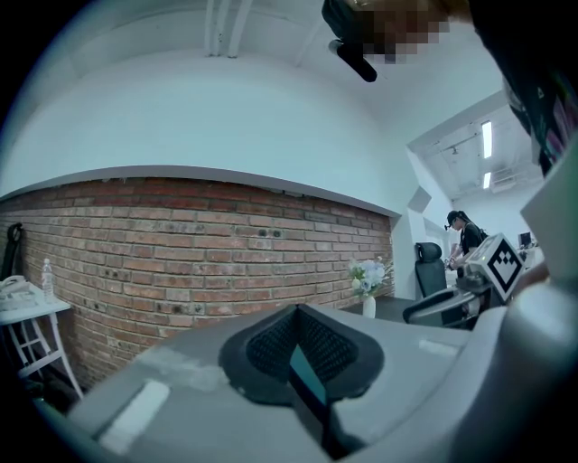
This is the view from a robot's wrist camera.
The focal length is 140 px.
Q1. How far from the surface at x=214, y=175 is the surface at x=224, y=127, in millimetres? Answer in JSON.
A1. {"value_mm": 249}

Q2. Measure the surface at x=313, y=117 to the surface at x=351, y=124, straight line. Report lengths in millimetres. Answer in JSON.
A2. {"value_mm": 441}

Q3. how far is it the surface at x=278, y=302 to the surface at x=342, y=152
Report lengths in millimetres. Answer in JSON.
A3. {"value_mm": 971}

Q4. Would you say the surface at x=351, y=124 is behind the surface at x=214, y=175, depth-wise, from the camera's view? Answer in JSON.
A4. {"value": true}

